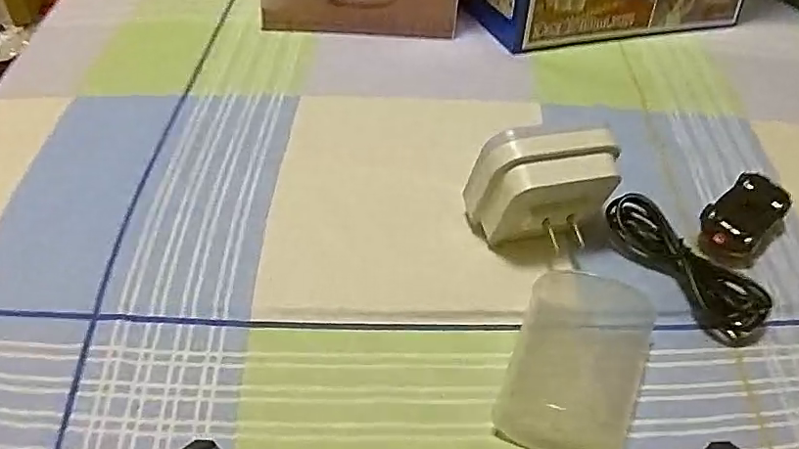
Query: Using clock directions with 12 straight ahead, is the white plug adapter nearer 9 o'clock or 3 o'clock for someone in front of the camera facing it?
Result: 9 o'clock
Query: Is the white plug adapter most distant from the left or right edge of the photo?
Result: left
